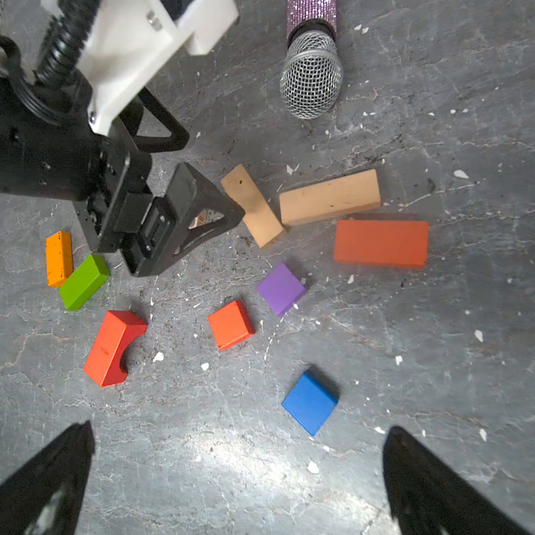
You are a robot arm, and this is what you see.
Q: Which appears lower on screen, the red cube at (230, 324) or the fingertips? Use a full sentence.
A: The fingertips are lower in the frame.
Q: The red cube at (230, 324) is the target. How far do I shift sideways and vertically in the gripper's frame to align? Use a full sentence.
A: The alignment correction needed for the red cube at (230, 324) in the end effector's frame is 0.4 cm left and 6.5 cm down.
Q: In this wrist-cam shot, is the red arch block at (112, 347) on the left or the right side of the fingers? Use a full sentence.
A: The red arch block at (112, 347) is positioned to the gripper's left.
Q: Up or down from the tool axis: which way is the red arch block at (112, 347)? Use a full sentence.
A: In the gripper's own frame, the vertical direction toward the red arch block at (112, 347) is down.
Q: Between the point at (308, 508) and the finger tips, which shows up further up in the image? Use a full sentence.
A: In the image, the finger tips appear further up.
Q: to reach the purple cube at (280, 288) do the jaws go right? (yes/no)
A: Yes.
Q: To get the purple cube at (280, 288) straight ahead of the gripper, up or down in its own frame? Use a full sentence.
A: For pointing at the purple cube at (280, 288), the required vertical shift in the gripper's frame is down.
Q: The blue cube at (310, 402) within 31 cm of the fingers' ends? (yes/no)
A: Yes.
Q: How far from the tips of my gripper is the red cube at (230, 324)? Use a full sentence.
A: The straight-line distance between the gripper tips and the red cube at (230, 324) is 15.7 cm.
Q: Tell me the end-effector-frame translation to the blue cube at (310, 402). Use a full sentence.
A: In the end effector's own frame, reaching the blue cube at (310, 402) takes a move of 5.4 cm right, 9.1 cm down and 8.9 cm forward.
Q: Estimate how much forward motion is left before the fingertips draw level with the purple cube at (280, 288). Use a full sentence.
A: Along where the gripper points, the separation between its tips and the purple cube at (280, 288) is 14.4 cm.
